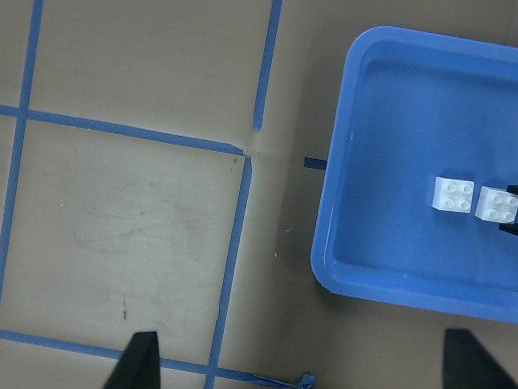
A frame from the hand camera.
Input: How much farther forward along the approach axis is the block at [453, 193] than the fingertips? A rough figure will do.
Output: 31 cm
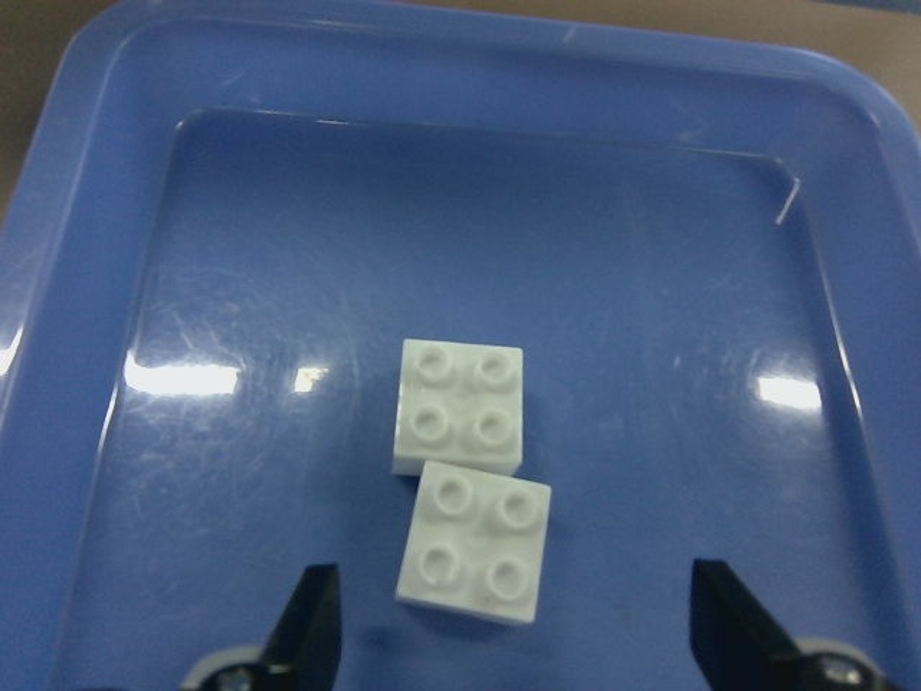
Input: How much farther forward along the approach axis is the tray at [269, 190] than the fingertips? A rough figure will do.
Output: 7 cm
